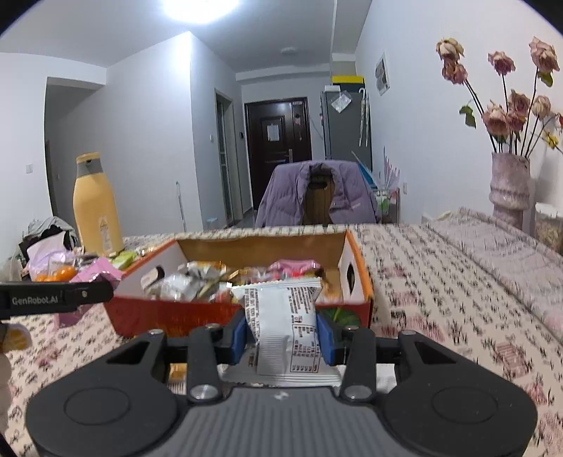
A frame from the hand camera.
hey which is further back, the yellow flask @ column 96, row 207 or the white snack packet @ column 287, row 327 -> yellow flask
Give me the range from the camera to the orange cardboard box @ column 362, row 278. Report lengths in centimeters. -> 26.9
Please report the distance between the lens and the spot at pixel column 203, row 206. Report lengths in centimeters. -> 287.5
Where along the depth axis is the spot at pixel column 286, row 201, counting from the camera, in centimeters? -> 124.4
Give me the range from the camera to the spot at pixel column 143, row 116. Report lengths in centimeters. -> 244.9
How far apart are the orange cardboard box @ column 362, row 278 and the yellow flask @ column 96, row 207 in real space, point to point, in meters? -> 0.690
